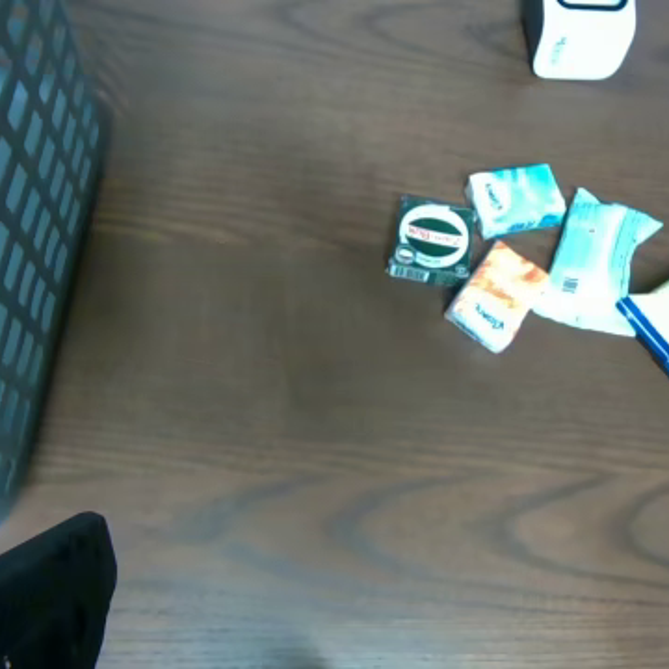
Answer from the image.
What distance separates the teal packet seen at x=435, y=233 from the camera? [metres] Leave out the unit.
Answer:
0.481
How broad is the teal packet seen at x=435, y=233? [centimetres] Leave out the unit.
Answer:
5.7
